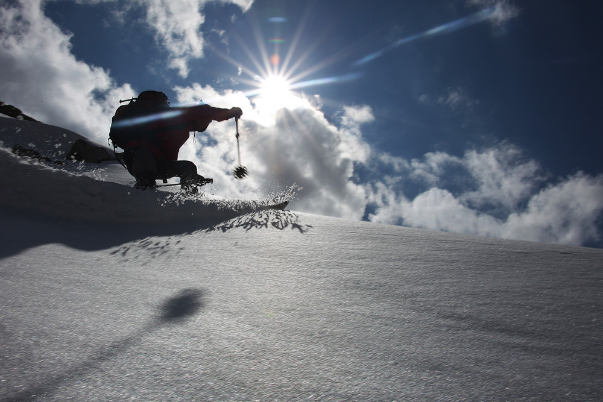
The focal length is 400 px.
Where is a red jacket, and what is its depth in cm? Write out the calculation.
Pixel: (162, 127)
Edge pixels: (109, 134), (233, 116)
Span in pixels = sqrt((233 - 109)^2 + (134 - 116)^2) = 125 px
Actual span ≈ 116.6 cm
Depth = focal length * actual span / span in pixels = 400 * 116.6 / 125 = 373.1 cm
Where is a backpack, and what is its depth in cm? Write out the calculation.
Pixel: (134, 111)
Edge pixels: (111, 142), (158, 91)
Span in pixels = sqrt((158 - 111)^2 + (142 - 91)^2) = 69 px
Actual span ≈ 64.1 cm
Depth = focal length * actual span / span in pixels = 400 * 64.1 / 69 = 371.6 cm
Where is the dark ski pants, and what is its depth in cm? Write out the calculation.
Pixel: (156, 167)
Edge pixels: (123, 159), (196, 173)
Span in pixels = sqrt((196 - 123)^2 + (173 - 159)^2) = 74 px
Actual span ≈ 66.8 cm
Depth = focal length * actual span / span in pixels = 400 * 66.8 / 74 = 361.1 cm
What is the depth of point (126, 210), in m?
2.565
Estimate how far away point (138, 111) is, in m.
3.726
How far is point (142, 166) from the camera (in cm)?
348.7
